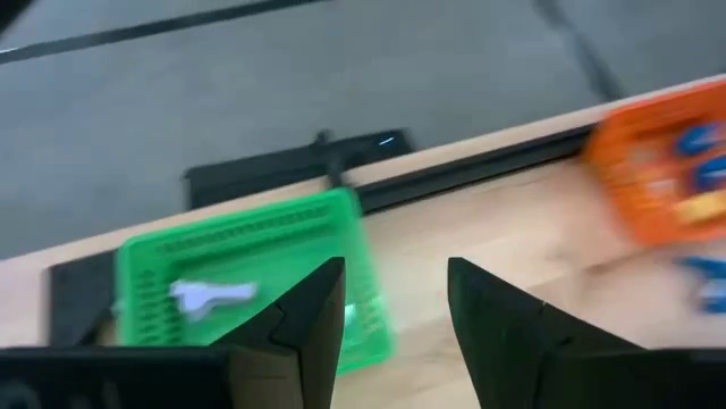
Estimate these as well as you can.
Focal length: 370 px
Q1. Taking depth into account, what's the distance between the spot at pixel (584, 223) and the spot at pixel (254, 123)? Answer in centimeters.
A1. ~125.9 cm

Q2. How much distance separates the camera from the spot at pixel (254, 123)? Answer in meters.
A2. ~1.367 m

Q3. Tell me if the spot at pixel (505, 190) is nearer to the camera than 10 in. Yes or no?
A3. no

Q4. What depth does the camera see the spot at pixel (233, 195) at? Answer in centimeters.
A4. ~66.3 cm

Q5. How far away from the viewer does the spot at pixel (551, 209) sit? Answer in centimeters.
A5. ~31.4 cm

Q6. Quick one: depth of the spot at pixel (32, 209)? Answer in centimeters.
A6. ~120.7 cm

